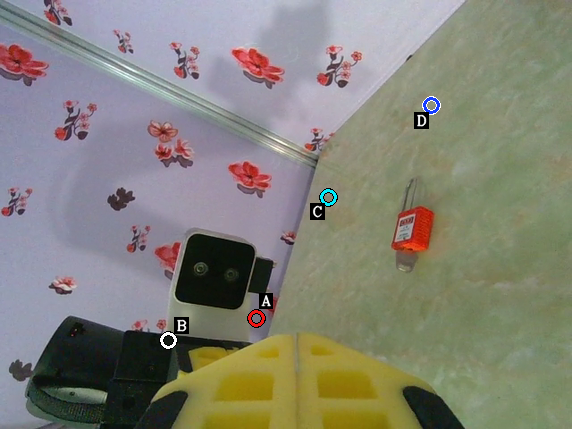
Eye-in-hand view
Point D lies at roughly 48.4 cm from the camera.
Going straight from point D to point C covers 28.6 cm.
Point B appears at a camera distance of 18.8 cm.
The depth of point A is 81.5 cm.
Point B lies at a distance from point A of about 65.1 cm.
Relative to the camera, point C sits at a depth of 71.6 cm.
